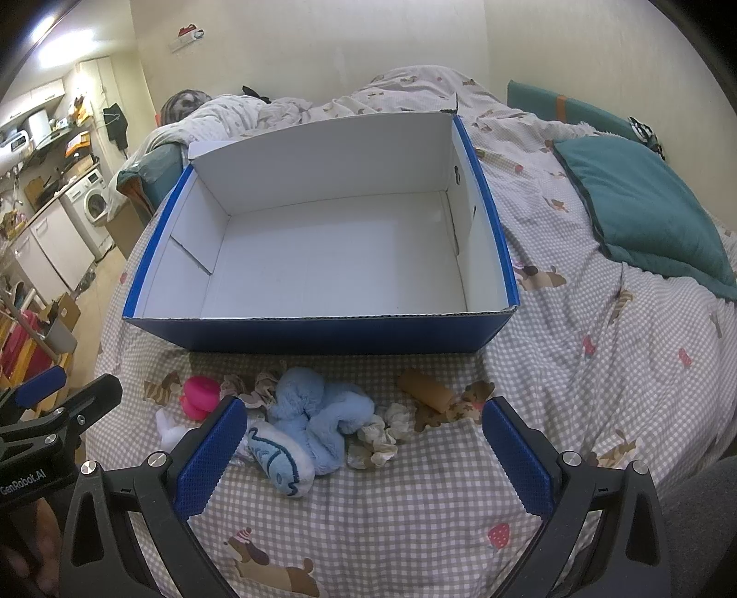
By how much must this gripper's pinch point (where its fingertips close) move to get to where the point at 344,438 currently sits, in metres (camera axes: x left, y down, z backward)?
(0.017, 0.054, -0.073)

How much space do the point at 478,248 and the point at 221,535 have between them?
33.0cm

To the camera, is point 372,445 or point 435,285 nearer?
point 372,445

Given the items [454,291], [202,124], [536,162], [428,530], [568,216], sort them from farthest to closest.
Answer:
[202,124], [536,162], [568,216], [454,291], [428,530]

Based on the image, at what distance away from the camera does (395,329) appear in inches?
7.29

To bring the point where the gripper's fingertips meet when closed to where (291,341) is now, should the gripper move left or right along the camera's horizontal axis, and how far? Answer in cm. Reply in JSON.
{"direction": "left", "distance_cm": 6.1}

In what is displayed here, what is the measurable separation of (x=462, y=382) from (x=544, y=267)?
0.20 meters

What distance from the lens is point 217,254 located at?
363 millimetres

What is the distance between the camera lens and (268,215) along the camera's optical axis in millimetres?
375

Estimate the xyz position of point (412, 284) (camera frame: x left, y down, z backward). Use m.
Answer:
(-0.049, -0.036, -0.300)

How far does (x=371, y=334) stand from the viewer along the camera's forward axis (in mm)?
197

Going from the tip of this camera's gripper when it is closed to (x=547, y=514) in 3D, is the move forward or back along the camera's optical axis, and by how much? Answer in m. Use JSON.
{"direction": "back", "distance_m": 0.079}

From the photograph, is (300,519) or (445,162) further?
(445,162)

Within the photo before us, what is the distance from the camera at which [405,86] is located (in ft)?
3.10

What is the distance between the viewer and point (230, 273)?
1.139ft

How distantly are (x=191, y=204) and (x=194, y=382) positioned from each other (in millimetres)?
229

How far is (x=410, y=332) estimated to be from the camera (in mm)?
193

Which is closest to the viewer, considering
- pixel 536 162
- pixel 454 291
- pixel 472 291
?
pixel 472 291

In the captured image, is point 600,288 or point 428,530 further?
point 600,288

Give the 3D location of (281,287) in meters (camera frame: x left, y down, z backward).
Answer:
(0.099, -0.037, -0.323)

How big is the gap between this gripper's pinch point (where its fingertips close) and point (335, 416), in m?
0.07

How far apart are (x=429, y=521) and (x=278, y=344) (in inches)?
7.37

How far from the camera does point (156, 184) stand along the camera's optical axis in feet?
1.53

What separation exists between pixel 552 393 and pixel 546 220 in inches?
11.36

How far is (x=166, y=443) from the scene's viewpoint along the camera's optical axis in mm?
191

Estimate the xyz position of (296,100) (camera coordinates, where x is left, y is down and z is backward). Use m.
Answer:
(0.365, -1.152, -1.138)

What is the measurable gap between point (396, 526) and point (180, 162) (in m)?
0.88
